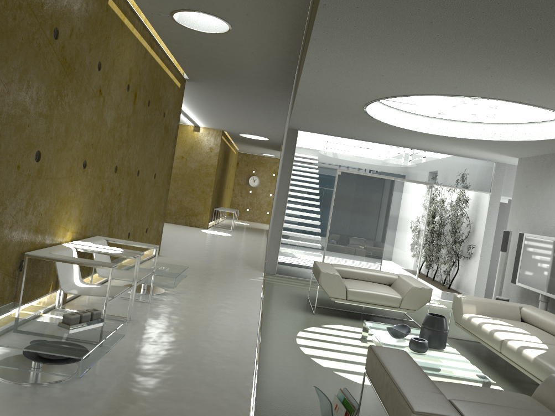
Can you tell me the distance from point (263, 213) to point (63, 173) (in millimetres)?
19674

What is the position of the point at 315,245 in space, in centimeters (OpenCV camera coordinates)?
(71, 70, 906)

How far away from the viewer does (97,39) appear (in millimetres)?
4800

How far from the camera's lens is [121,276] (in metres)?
5.04

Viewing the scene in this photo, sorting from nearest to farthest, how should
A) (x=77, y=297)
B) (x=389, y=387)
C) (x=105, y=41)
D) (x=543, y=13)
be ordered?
(x=389, y=387)
(x=543, y=13)
(x=105, y=41)
(x=77, y=297)

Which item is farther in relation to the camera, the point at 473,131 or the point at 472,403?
the point at 473,131

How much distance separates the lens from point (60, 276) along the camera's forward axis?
13.7 feet

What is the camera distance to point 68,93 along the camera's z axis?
14.3 feet

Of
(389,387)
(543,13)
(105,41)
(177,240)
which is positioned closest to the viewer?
(389,387)

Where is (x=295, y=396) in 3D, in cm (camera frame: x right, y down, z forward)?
(13, 139, 361)

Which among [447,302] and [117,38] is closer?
[117,38]

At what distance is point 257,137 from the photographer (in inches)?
674

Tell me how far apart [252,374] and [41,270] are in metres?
2.10

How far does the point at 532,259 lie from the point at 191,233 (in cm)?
946

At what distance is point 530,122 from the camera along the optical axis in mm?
6531

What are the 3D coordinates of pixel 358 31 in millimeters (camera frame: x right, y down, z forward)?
(584, -1275, 3545)

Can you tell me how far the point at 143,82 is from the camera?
651 centimetres

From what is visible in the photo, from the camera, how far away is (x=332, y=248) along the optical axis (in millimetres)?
9030

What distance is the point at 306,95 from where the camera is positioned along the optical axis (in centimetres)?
595

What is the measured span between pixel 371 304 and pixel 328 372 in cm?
222

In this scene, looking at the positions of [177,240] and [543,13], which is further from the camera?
[177,240]

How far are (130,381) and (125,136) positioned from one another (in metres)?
3.56

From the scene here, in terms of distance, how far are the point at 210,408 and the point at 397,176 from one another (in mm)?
6692
